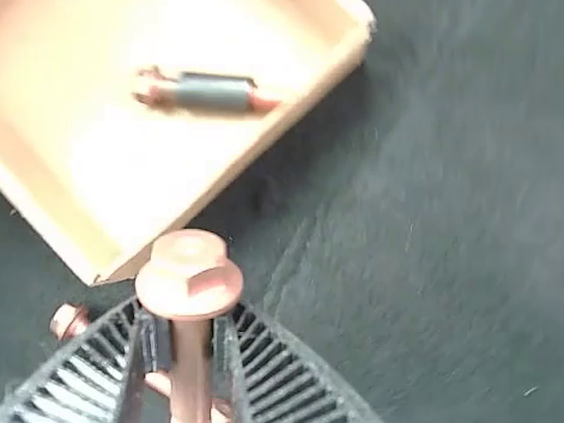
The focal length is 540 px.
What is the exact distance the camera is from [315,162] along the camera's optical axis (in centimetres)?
25.0

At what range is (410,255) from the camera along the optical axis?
24.1 cm

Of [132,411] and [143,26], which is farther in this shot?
[143,26]

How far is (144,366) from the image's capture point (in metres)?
0.114

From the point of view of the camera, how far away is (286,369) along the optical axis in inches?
3.98

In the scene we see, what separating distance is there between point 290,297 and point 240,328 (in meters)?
0.129

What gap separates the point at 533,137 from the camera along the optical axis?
0.239 m

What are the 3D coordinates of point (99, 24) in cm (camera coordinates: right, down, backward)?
(-9.1, -9.3, -27.0)

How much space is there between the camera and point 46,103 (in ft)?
0.883

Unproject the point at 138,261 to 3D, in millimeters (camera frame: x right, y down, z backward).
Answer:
(-64, 22, -235)

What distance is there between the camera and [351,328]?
0.240 metres

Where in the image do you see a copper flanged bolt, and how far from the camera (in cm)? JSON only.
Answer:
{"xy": [190, 290], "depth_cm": 11.3}

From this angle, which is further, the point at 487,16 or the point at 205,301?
the point at 487,16

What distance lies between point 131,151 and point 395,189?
127 mm

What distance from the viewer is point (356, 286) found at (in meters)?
0.242

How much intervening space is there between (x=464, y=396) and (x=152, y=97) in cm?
19.5

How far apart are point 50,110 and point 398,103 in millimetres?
169
